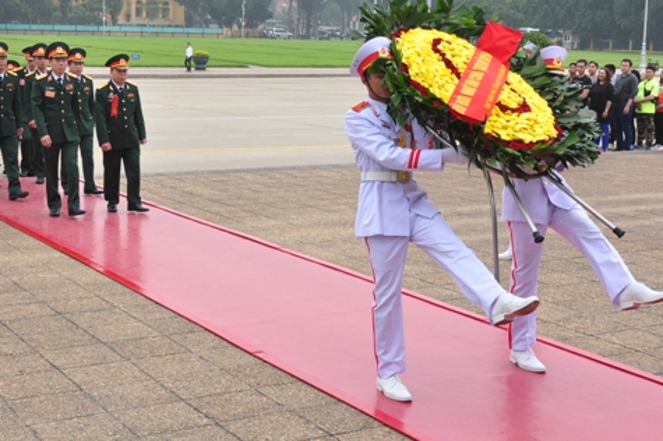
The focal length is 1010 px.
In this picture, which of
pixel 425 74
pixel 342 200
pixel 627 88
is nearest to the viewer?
pixel 425 74

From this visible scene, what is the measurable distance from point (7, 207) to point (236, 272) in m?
4.44

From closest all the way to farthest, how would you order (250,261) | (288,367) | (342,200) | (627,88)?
(288,367)
(250,261)
(342,200)
(627,88)

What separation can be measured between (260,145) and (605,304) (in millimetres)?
11352

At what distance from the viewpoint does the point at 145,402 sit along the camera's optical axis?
18.6ft

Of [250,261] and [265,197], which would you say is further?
[265,197]

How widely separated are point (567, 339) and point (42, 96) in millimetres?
7001

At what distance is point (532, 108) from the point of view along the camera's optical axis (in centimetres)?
546

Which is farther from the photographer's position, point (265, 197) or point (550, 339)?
point (265, 197)

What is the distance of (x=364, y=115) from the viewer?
5583mm

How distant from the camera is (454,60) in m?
5.46

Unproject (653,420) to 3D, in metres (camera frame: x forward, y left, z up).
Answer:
(5.54, -1.73, -1.08)

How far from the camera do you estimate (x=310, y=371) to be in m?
6.23

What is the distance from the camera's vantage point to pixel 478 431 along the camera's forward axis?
532 centimetres

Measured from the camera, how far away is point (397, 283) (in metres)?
5.75

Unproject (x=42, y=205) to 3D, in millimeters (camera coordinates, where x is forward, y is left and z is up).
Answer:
(12090, 3476, 176)

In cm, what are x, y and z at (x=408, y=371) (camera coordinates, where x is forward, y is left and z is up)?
(628, -47, -93)

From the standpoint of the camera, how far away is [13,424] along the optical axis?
17.3 ft

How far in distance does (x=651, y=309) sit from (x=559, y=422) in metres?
2.85

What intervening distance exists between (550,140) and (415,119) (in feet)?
2.47

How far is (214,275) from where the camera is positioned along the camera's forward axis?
341 inches

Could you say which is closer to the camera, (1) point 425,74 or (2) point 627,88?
(1) point 425,74

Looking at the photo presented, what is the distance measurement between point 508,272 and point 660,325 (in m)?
2.13
